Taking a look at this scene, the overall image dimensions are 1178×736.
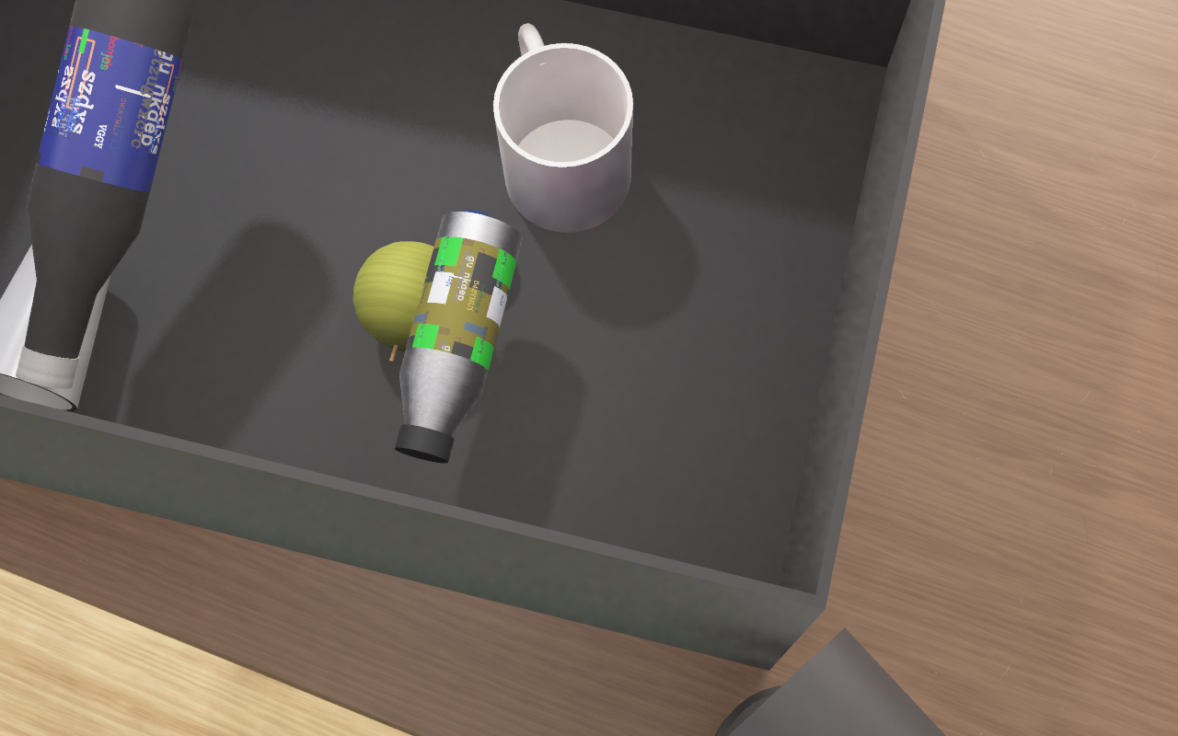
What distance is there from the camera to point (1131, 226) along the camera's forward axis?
2.853 feet

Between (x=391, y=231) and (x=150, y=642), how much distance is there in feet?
3.38

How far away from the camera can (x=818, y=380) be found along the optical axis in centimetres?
83.8

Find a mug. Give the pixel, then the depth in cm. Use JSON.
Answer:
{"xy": [564, 125], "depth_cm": 89.1}

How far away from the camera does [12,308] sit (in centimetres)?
79.6

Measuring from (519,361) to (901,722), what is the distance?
1.585 feet

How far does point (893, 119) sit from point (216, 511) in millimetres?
420

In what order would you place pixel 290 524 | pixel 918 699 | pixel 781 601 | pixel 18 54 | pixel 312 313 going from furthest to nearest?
pixel 18 54
pixel 312 313
pixel 918 699
pixel 290 524
pixel 781 601

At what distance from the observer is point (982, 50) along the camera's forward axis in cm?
91.2

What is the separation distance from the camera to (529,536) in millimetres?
591

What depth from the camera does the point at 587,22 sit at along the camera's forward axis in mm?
920

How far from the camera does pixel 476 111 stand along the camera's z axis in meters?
0.90

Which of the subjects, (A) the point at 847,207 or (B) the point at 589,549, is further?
(A) the point at 847,207

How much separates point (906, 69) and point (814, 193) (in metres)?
0.15

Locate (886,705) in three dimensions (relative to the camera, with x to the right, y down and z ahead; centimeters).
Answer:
(8.4, 9.5, 39.3)

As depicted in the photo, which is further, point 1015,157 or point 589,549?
point 1015,157

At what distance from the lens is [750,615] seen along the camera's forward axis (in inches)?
24.98

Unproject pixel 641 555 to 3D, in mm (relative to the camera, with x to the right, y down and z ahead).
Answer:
(22, 79, 587)
